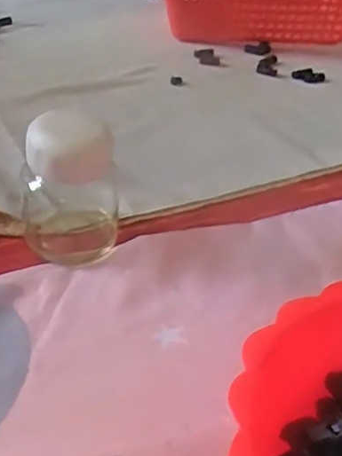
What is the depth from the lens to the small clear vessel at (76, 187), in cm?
45.3
